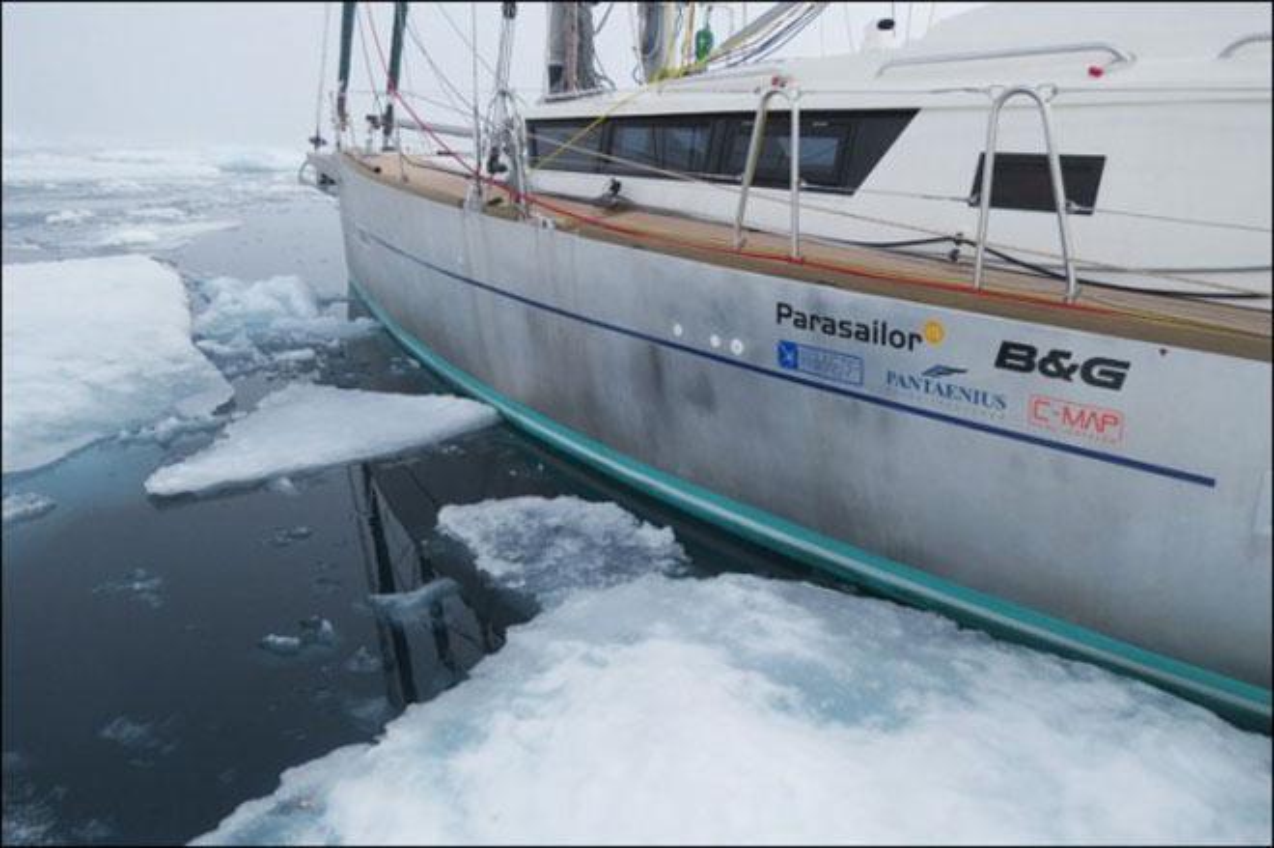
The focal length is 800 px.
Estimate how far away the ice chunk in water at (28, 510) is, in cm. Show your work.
Edge pixels: (0, 519), (53, 501)
Real size ~ 33.8 cm
Apparent size = sqrt((53 - 0)**2 + (519 - 501)**2) = 56 px
Depth = focal length * real size / apparent size = 800 * 33.8 / 56 = 482.9 cm
